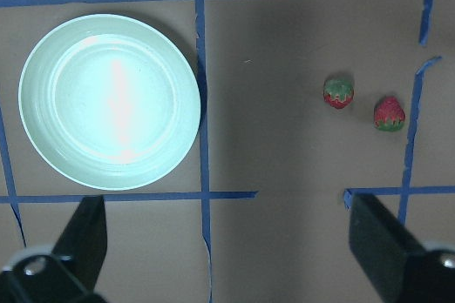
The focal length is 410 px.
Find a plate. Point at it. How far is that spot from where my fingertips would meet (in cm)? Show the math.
Where the fingertips would meet: at (227, 205), depth ≈ 15.9 cm
Plate: at (110, 99), depth ≈ 46.1 cm
Forward = object depth - fingertip depth = 46.1 - 15.9 = 30.2 cm
Right of the fingertips ≈ -11.1 cm
Down from the fingertips ≈ -4.6 cm
Straight-line distance = √(forward² + right² + down²) = √(30.2² + (-11.1)² + (-4.6)²) = 32.5 cm
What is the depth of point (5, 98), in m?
0.469
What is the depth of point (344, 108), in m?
0.461
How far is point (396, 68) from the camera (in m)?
0.446
